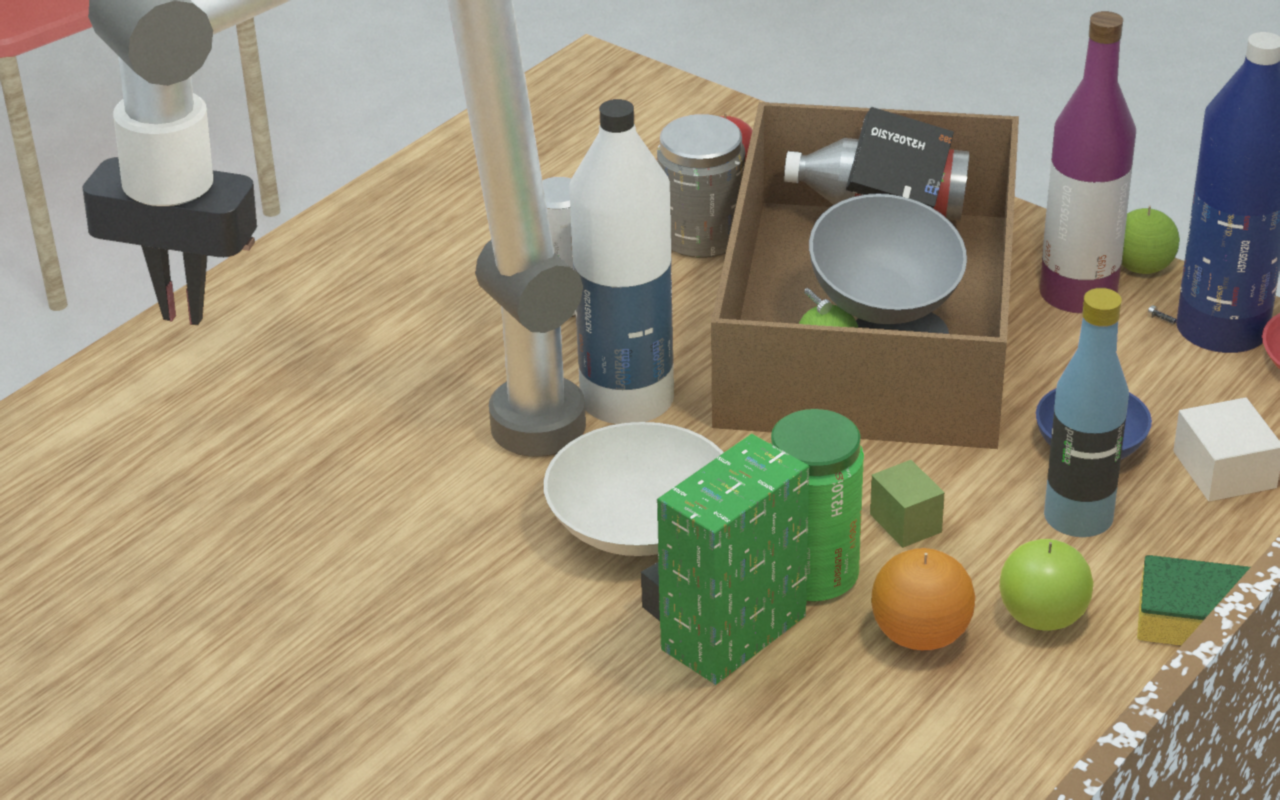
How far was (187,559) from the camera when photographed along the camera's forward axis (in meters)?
2.107

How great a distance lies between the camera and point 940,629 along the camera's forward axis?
1952 mm

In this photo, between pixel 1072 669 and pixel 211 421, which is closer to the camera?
pixel 1072 669

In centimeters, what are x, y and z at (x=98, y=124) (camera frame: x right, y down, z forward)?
(-90.4, -46.0, 406.8)

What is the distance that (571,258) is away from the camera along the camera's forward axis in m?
2.329

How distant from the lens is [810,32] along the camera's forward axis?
4.251 meters

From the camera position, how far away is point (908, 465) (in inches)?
83.16

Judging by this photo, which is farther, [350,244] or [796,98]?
[796,98]

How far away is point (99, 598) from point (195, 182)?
42.2cm

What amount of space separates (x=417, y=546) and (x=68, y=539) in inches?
12.12

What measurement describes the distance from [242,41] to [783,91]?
3.120ft

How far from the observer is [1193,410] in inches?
84.97

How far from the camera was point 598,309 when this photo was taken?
216.7cm

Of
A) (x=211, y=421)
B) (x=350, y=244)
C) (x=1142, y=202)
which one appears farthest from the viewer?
(x=1142, y=202)

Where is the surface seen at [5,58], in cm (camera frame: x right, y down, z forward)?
(-88.1, -47.4, 338.1)

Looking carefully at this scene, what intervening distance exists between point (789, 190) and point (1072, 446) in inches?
22.33

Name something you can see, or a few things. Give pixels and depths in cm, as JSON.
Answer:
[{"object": "box", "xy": [899, 157], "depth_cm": 237.7}, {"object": "bowl", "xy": [886, 257], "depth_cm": 232.6}]

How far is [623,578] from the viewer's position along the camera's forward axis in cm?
207.4
